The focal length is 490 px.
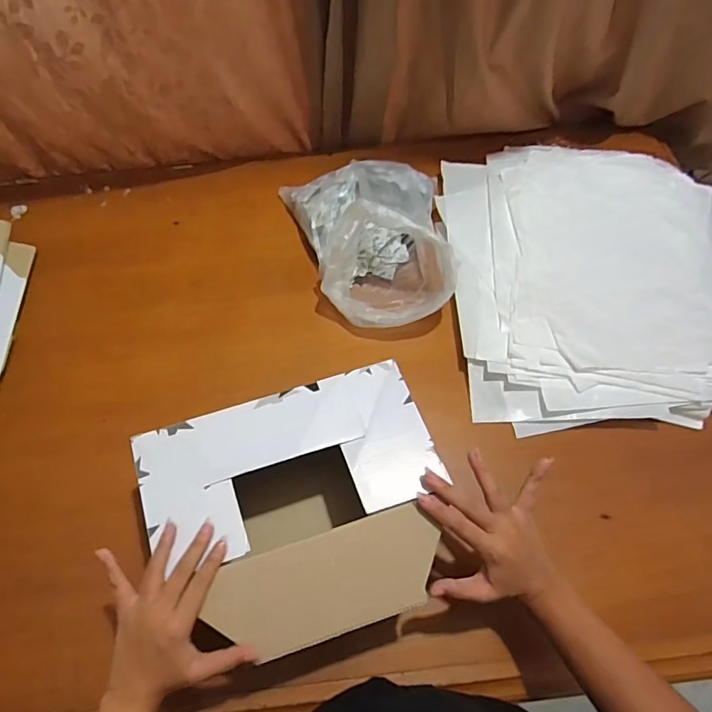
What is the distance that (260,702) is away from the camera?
0.43 metres

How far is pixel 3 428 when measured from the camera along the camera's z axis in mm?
539

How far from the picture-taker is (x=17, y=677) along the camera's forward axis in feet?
1.37

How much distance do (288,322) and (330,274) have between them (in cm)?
8.6

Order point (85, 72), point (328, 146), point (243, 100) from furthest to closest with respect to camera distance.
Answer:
point (328, 146), point (243, 100), point (85, 72)

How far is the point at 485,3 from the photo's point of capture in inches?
25.86

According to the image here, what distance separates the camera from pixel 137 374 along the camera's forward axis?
606mm

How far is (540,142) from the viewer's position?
856mm

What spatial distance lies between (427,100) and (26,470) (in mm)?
741

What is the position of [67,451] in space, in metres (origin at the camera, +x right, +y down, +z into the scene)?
(-0.348, 0.115, 0.545)

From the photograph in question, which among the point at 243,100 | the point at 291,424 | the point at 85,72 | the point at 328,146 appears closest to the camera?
the point at 291,424

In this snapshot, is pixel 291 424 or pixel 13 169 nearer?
pixel 291 424

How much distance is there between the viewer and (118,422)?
22.59 inches

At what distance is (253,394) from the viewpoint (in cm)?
61.0

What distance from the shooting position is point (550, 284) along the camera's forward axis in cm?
67.8

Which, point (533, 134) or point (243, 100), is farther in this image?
point (533, 134)

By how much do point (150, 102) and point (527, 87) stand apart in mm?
514

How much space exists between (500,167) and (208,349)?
0.51m

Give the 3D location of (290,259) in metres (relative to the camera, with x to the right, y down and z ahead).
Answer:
(-0.098, -0.131, 0.708)

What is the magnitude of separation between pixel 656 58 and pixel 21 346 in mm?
923

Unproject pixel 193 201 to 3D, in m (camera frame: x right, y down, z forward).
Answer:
(-0.250, -0.229, 0.752)

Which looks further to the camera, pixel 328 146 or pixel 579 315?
pixel 328 146

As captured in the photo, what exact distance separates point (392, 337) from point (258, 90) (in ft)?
1.24
